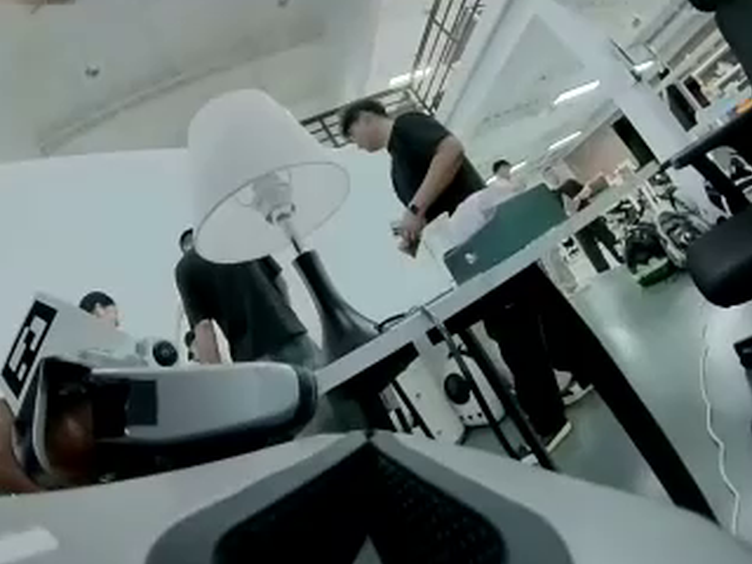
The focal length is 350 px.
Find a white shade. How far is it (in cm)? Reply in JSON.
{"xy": [254, 160], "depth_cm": 35.7}
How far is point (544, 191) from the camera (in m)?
0.590
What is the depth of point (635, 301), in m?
2.088
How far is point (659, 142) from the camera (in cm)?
221.8
